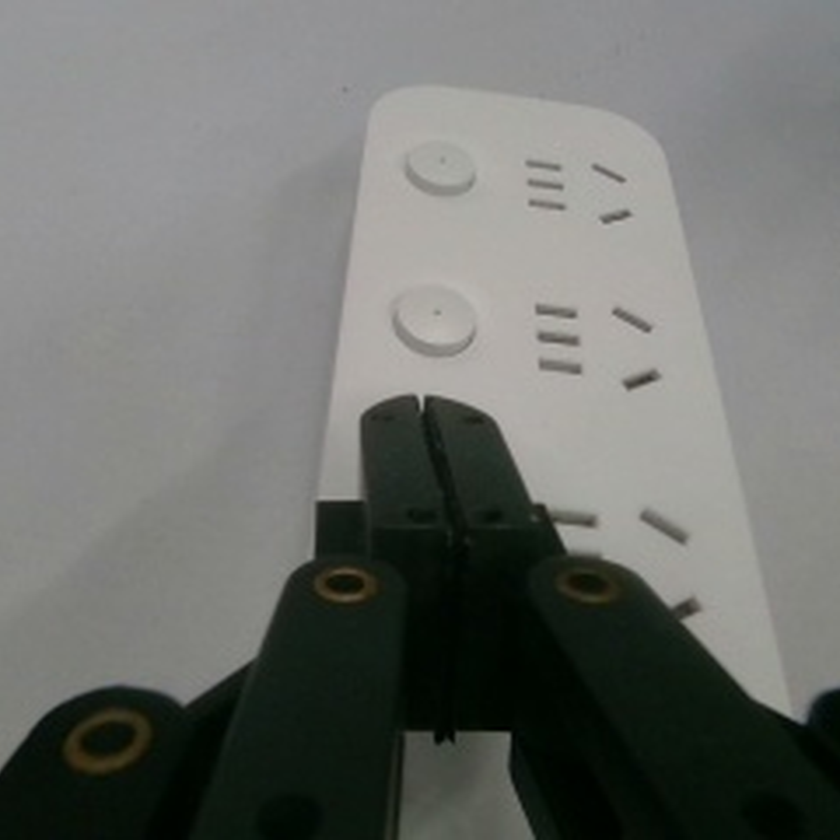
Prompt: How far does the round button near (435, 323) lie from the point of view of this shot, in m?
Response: Roughly 0.130 metres from the viewpoint.

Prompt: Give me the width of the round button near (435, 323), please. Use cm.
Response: About 1.4 centimetres, judging by the image.

